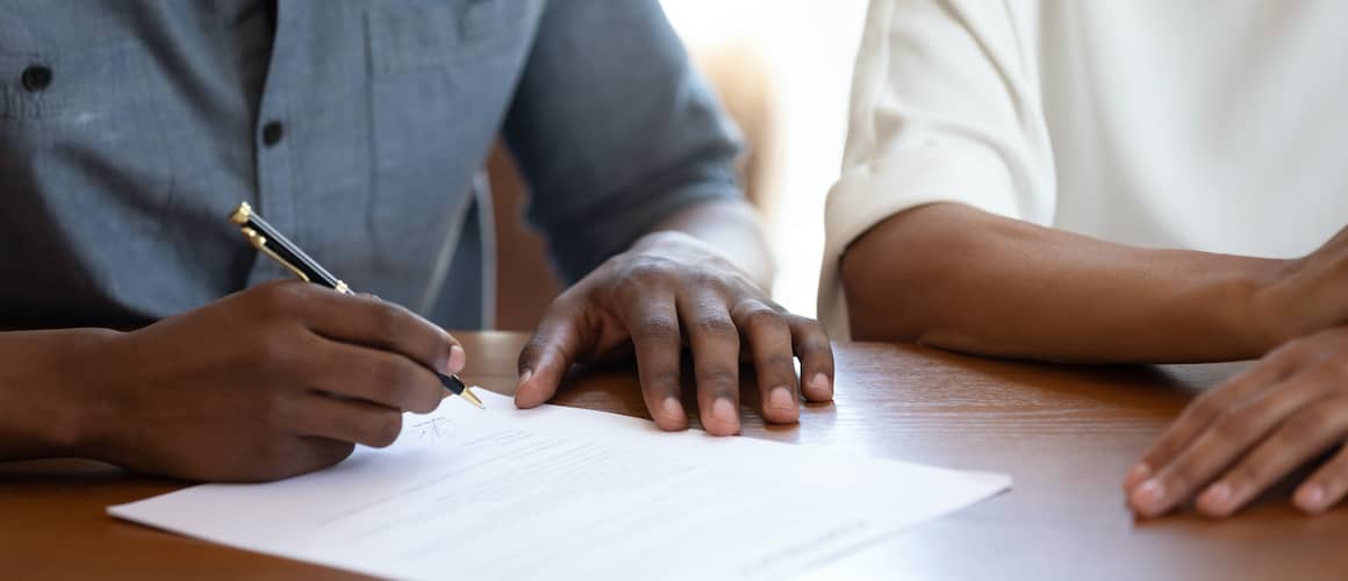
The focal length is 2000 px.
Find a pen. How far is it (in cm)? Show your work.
Location: (313, 272)
Edge pixels: (235, 210), (482, 407)
Span in the image = sqrt((482 - 235)^2 + (407 - 210)^2) = 316 px
Physical span ≈ 13.0 cm
Depth = focal length * physical span / span in the image = 2000 * 13.0 / 316 = 82.3 cm
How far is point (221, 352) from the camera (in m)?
0.777
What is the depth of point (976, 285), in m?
0.992
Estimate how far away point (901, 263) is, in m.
1.042
